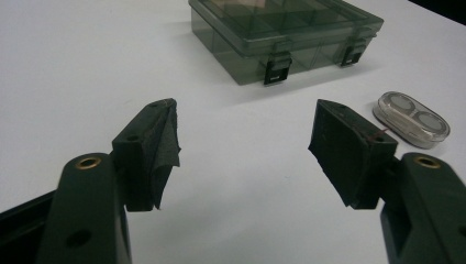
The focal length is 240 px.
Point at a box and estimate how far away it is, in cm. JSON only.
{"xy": [273, 39], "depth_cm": 21.4}
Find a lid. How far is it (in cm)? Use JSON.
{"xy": [264, 26], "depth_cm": 23.3}
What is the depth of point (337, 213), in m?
0.159
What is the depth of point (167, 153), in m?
0.096
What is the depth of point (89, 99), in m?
0.195
